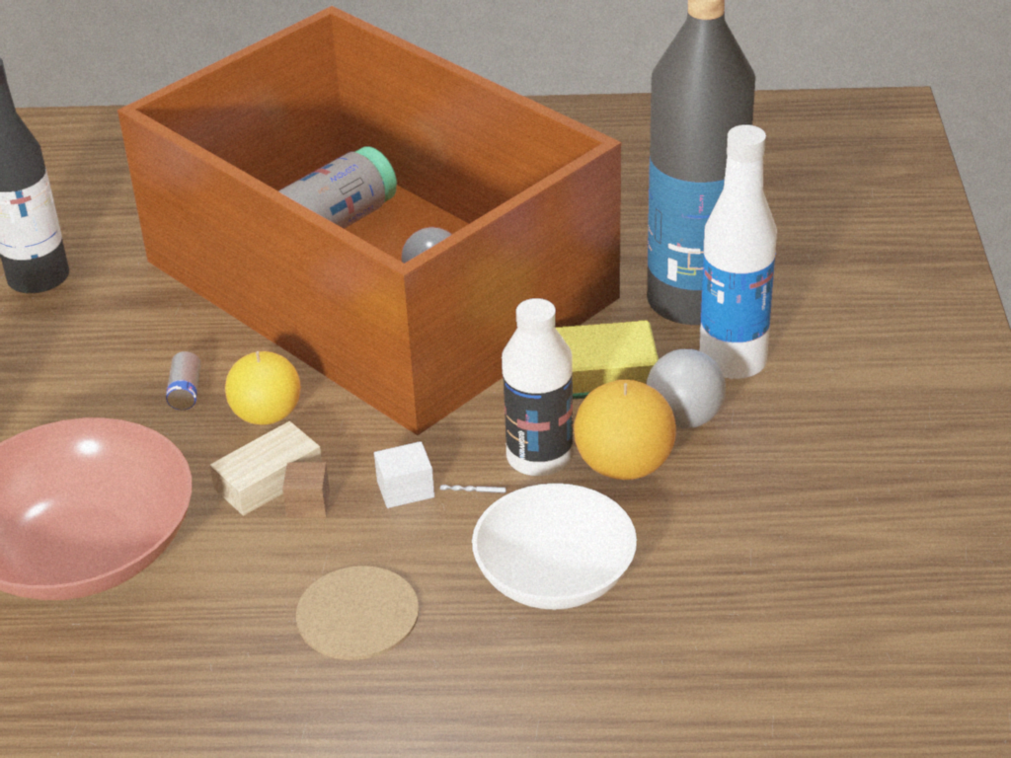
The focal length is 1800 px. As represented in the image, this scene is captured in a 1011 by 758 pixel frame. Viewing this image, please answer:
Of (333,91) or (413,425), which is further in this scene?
(333,91)

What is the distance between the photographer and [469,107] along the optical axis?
167.5 centimetres

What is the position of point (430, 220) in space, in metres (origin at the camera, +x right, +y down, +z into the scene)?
(-0.074, -0.156, 1.775)

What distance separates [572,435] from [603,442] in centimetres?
5.7

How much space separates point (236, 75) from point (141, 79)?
1959mm

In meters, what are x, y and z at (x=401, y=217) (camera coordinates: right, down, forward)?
(-0.103, -0.160, 1.781)

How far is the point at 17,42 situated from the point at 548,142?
7.853 feet

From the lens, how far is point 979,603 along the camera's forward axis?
136.4 cm

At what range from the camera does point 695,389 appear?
1.49 m

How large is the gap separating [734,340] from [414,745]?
0.48 meters

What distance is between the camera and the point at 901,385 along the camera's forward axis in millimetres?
1563

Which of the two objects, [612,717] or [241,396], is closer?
[612,717]

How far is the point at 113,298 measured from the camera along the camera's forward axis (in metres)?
1.70

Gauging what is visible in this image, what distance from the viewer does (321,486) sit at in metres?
1.44

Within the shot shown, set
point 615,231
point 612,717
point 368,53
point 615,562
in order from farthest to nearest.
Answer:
point 368,53, point 615,231, point 615,562, point 612,717

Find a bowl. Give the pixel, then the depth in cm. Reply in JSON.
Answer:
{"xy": [86, 505], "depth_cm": 147.4}

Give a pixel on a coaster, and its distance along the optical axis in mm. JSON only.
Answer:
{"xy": [357, 613], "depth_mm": 1372}

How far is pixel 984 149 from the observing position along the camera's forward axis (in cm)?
328.5

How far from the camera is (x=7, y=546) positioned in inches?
56.51
